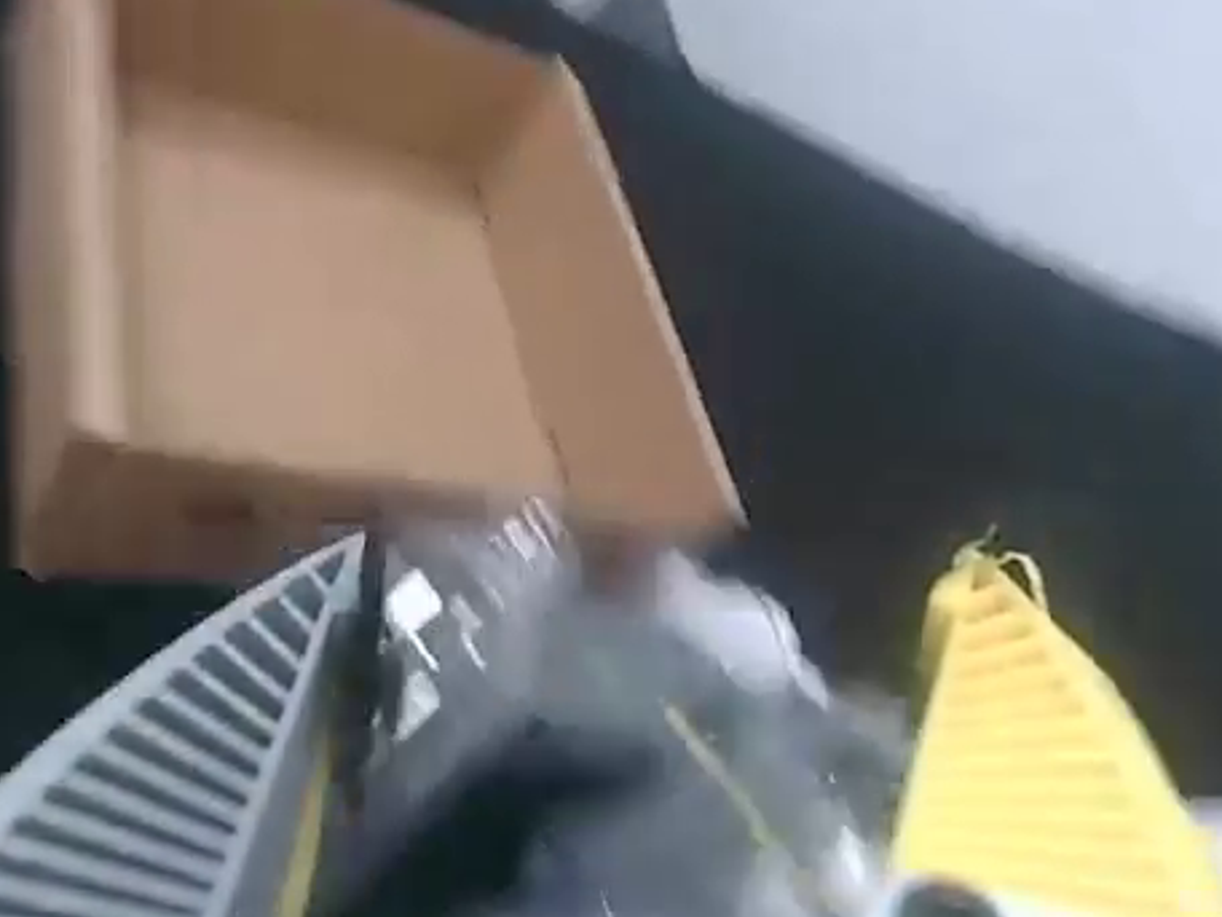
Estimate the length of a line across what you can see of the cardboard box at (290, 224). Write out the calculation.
Physical span ≈ 16.0 cm
Edge pixels: (10, 235), (626, 213)
Span in pixels = sqrt((626 - 10)^2 + (235 - 213)^2) = 616 px
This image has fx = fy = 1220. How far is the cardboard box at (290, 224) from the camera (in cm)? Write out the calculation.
Distance = focal length * physical span / span in pixels = 1220 * 16.0 / 616 = 31.7 cm
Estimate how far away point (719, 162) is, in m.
0.51
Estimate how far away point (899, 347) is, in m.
0.51
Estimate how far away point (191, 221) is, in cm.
32.7
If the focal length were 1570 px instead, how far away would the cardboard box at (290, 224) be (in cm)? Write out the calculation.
Distance = focal length * physical span / span in pixels = 1570 * 16.0 / 616 = 40.8 cm
